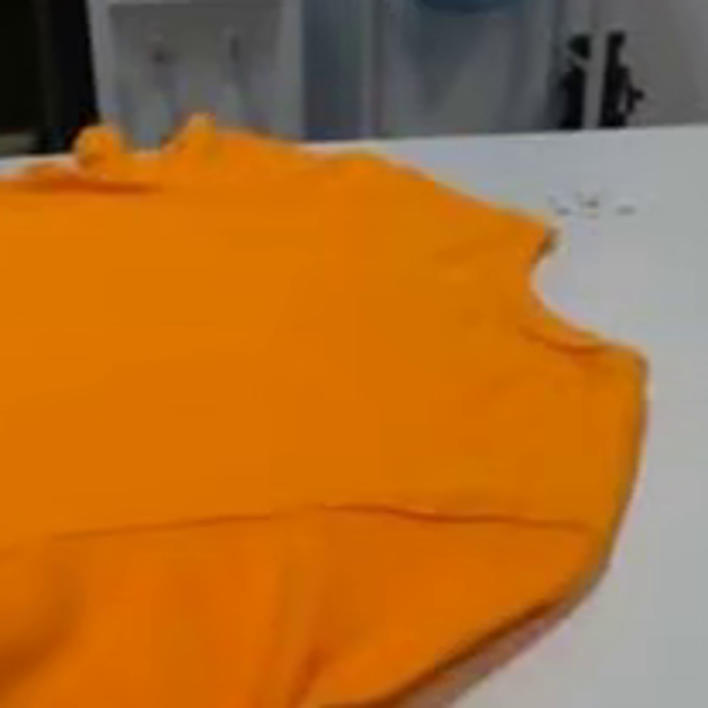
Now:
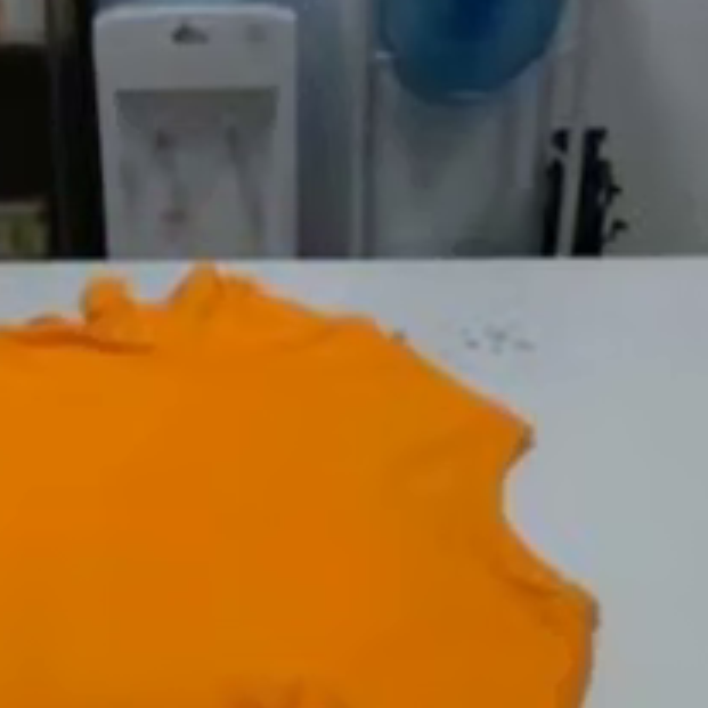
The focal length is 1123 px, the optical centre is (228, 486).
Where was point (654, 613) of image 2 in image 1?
out of view
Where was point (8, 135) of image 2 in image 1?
out of view
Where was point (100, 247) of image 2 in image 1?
hidden
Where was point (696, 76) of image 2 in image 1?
out of view
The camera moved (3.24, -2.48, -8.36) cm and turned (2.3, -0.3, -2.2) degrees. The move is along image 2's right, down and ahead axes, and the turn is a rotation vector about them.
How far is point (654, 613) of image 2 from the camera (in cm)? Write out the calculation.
In image 1: out of view, so can't triangulate
Depth by eye ≈ 38.1 cm
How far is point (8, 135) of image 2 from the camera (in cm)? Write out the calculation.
In image 1: out of view, so can't triangulate
Depth by eye ≈ 202.5 cm
